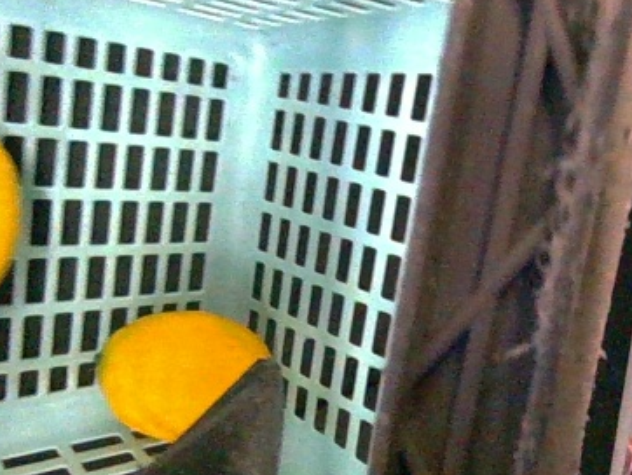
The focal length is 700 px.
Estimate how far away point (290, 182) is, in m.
0.357
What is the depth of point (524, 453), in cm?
8.1
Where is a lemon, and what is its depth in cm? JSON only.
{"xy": [168, 365], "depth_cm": 31.9}
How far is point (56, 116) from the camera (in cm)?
30.2
